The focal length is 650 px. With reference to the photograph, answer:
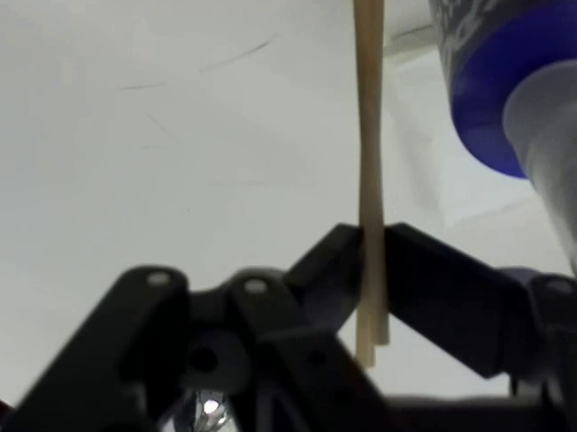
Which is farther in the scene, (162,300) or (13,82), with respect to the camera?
(13,82)

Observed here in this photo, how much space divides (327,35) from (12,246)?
0.863 ft

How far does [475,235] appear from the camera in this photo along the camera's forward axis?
1.288 ft

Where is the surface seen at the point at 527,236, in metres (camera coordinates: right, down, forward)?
(0.139, 0.011, 0.390)

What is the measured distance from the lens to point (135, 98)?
0.338 m

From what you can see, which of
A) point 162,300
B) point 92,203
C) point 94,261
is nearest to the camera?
point 162,300

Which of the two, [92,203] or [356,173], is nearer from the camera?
[356,173]

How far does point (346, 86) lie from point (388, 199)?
0.268 ft

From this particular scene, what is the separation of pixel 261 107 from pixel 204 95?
0.099 feet

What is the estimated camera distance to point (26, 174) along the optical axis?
1.253 ft

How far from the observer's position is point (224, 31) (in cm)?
30.7

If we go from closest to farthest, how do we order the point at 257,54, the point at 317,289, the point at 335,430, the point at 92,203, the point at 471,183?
the point at 335,430
the point at 317,289
the point at 257,54
the point at 471,183
the point at 92,203

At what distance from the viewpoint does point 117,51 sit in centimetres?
31.8

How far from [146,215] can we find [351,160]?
13.3 cm

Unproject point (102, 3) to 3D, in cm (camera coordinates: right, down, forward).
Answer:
(-8.9, -10.1, 30.0)

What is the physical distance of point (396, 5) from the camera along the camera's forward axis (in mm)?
293

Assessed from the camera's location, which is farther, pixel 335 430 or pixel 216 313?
pixel 216 313

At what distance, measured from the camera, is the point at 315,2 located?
0.965ft

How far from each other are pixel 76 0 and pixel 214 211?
0.490ft

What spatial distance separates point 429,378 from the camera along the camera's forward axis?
499 mm

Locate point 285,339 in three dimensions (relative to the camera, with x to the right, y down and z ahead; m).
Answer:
(-0.001, 0.019, 0.100)

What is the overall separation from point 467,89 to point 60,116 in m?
0.247

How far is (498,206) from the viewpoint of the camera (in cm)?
37.1
